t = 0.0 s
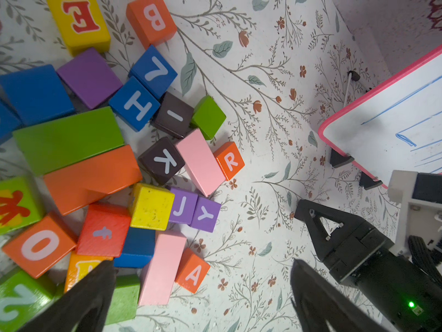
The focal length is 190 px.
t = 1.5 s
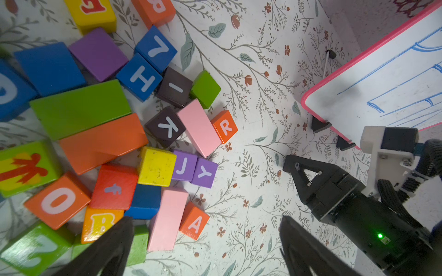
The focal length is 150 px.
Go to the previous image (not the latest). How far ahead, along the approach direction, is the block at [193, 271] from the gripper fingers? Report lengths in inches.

2.3 in ahead.

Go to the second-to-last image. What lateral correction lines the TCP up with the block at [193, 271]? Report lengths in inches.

I'd say 0.6 in to the left.

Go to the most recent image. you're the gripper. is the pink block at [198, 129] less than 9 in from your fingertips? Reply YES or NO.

YES

